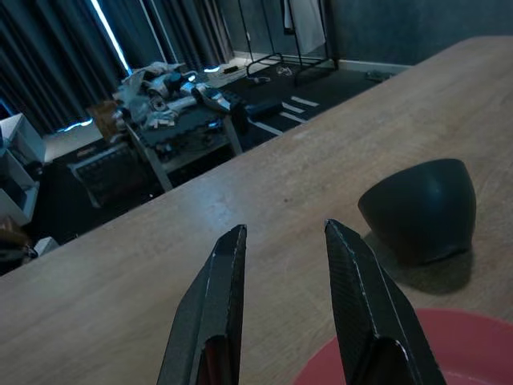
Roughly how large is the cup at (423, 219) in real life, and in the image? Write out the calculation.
True size ≈ 7.7 cm
Endpoints: (406, 168), (438, 261)
Size in the image = √((438 − 406)² + (261 − 168)²) = 98 px
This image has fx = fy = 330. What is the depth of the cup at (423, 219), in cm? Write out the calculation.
Depth = focal length × true size ÷ size in the image = 330 × 7.7 ÷ 98 = 25.9 cm
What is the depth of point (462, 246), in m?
0.252
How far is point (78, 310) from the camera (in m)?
0.356
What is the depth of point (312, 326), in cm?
26.5
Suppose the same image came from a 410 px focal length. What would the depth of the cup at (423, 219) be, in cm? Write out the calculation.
Depth = focal length × true size ÷ size in the image = 410 × 7.7 ÷ 98 = 32.2 cm
